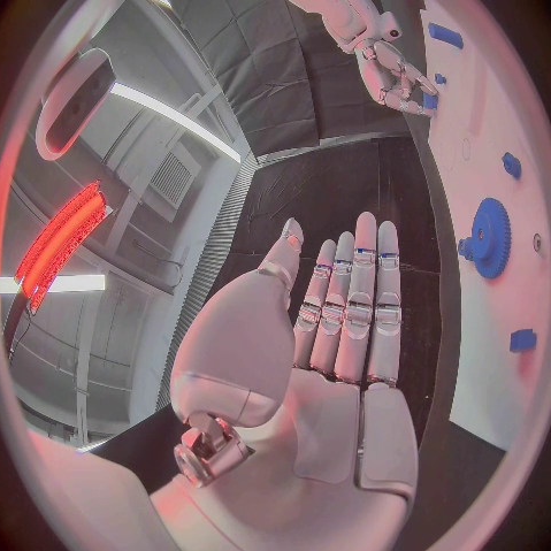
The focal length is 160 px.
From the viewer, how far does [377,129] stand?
0.75 metres

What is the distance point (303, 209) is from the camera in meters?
0.96

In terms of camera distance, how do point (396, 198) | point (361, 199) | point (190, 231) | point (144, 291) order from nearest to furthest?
point (396, 198)
point (361, 199)
point (144, 291)
point (190, 231)

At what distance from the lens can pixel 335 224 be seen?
2.570 ft

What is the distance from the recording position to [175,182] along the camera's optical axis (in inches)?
72.22

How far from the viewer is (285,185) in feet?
3.75

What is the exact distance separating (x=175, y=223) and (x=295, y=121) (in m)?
1.98

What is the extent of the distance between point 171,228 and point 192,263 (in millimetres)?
750

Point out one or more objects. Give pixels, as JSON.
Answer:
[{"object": "board", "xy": [482, 345]}]

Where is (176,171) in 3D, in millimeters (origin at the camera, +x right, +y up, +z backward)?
(-1410, 1182, -1802)

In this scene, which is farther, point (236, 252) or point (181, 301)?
point (181, 301)

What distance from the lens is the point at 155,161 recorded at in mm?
1395

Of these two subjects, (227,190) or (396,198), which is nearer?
(396,198)

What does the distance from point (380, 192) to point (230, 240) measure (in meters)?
1.17

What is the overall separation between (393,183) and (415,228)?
9.66 inches

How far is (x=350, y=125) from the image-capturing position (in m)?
0.87

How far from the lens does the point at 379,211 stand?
0.65m

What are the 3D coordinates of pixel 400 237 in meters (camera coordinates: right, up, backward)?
(0.549, 0.135, -0.551)
